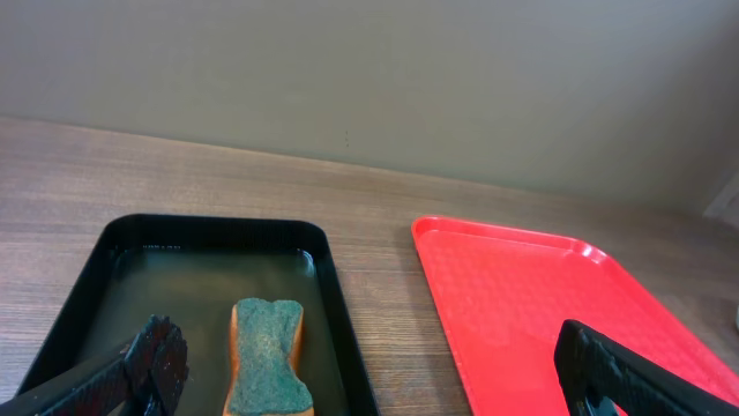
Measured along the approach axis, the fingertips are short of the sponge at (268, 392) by 8.3cm.
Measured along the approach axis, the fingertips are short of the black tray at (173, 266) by 20.0cm.
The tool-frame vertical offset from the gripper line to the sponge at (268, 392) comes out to 12.7cm down.
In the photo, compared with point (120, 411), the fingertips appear higher.
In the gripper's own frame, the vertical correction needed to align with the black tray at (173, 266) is 11.7cm down.
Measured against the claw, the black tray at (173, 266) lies left.
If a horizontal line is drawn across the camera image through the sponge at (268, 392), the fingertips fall above it.
